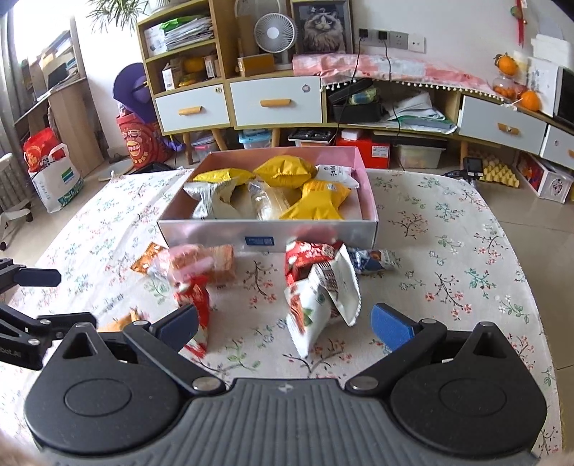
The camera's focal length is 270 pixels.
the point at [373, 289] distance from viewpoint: 9.7 inches
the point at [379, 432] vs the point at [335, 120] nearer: the point at [379, 432]
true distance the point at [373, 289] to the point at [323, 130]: 36.0 inches
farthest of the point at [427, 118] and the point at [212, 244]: the point at [427, 118]
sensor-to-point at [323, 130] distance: 39.6 inches
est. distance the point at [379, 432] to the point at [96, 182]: 70.3 inches
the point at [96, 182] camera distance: 52.0 inches
